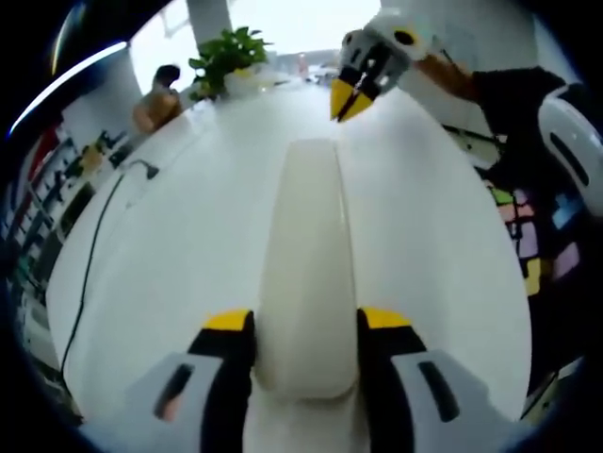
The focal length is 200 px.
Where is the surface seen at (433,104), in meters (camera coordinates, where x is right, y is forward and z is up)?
(1.392, 1.537, 1.314)

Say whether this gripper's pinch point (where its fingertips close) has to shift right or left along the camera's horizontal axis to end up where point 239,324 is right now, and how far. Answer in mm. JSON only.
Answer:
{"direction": "left", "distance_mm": 33}

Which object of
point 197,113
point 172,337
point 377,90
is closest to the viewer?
point 172,337

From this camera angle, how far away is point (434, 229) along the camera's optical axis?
0.150 metres

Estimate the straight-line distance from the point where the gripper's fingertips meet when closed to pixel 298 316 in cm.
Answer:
3.2

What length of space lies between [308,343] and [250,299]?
0.070 m

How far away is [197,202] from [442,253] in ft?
0.915

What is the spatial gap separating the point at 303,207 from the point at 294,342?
95mm

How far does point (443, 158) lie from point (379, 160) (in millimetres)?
101

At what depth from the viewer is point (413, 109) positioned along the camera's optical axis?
0.352 metres

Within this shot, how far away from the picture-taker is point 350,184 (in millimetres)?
203

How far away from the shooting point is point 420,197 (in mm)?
176

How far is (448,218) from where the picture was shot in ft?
0.505

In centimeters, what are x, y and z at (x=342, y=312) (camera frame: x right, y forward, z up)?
(1.9, 9.5, -4.6)

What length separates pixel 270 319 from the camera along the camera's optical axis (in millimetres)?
94

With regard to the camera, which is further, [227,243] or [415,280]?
[227,243]

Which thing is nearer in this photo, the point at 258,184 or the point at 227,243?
the point at 227,243

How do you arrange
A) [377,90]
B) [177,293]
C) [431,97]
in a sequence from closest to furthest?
[177,293]
[377,90]
[431,97]

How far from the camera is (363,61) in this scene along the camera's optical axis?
6.53 inches

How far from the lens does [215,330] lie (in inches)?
3.23

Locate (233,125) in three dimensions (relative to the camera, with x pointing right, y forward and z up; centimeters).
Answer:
(-18.2, 42.0, 24.2)

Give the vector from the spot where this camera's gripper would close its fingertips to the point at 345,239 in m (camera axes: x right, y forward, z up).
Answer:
(0.029, 0.011, 0.040)

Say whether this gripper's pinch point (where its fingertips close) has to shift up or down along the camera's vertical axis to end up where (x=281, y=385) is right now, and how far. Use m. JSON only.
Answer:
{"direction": "down", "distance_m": 0.025}

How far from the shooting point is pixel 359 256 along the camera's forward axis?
14.8 cm

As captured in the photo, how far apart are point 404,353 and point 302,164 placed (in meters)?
0.181

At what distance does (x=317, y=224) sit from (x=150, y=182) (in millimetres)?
402

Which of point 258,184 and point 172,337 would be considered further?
point 258,184
